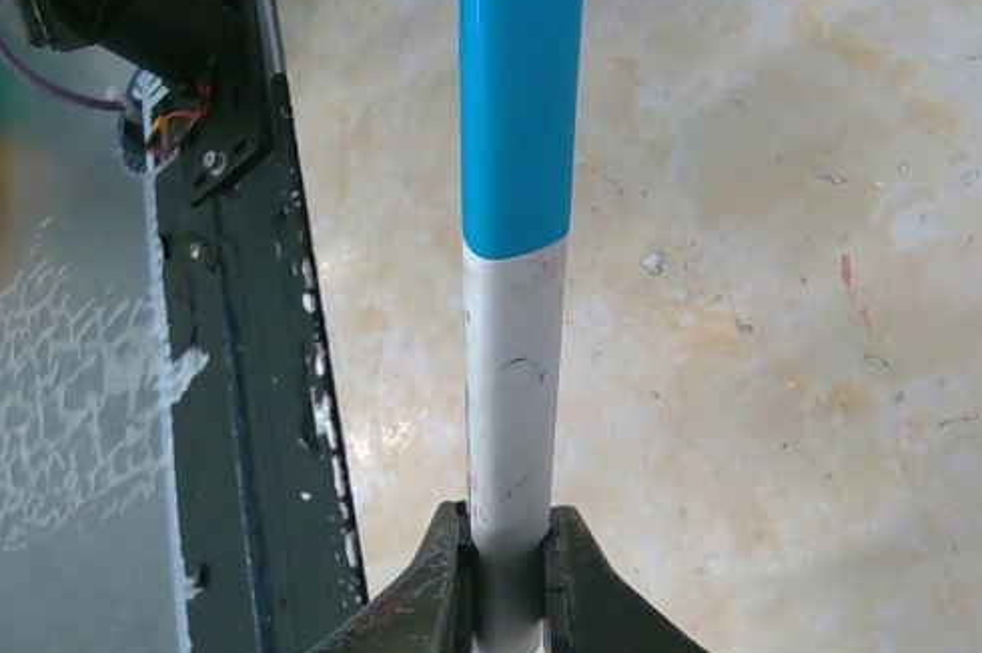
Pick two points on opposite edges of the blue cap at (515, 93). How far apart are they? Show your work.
Physical size ≈ 1.1 cm
Opposite edges: (461, 93), (576, 93)
Size in the image = 576 - 461 = 115 px
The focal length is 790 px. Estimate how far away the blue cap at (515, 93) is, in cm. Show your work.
Depth = focal length × physical size / size in the image = 790 × 1.1 / 115 = 7.6 cm
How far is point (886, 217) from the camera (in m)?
0.24
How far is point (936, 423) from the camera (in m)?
0.22
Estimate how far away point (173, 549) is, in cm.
40.7
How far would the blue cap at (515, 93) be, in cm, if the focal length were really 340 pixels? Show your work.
Depth = focal length × physical size / size in the image = 340 × 1.1 / 115 = 3.3 cm
